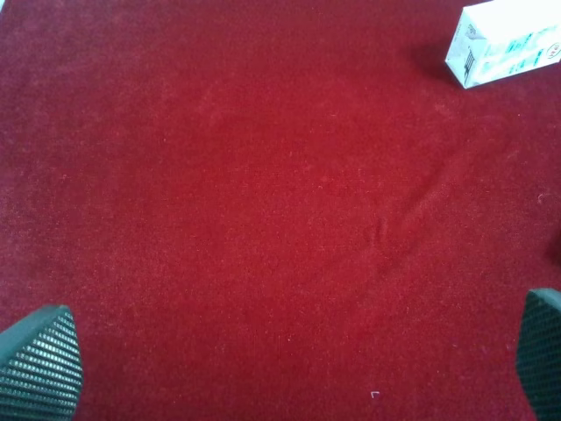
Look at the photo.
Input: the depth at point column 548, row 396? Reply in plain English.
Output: The camera is 10.9 centimetres from point column 548, row 396.
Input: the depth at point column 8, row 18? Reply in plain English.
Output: The camera is 53.9 centimetres from point column 8, row 18.
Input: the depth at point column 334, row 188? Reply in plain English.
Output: The camera is 43.8 centimetres from point column 334, row 188.
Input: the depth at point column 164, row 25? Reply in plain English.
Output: The camera is 53.9 centimetres from point column 164, row 25.
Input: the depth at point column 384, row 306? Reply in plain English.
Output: The camera is 38.3 centimetres from point column 384, row 306.
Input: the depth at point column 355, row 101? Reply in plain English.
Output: The camera is 49.1 centimetres from point column 355, row 101.
